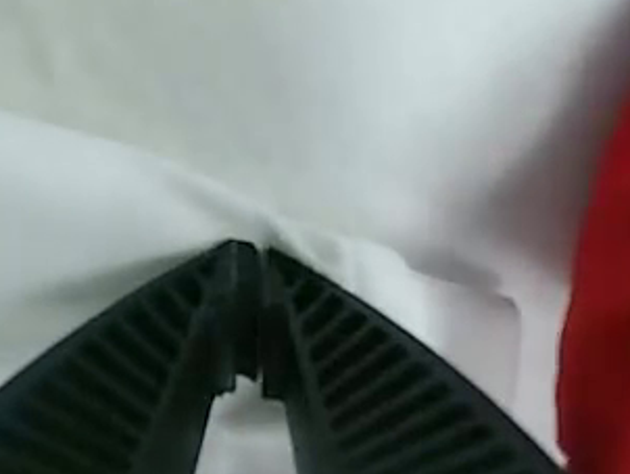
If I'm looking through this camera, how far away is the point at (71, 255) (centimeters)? 12.3 centimetres
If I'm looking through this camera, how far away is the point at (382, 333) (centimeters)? 11.1 centimetres
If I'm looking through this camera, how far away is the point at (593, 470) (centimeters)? 10.0 centimetres
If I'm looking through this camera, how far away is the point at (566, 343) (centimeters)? 11.2 centimetres
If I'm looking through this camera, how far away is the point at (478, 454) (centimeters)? 9.5 centimetres
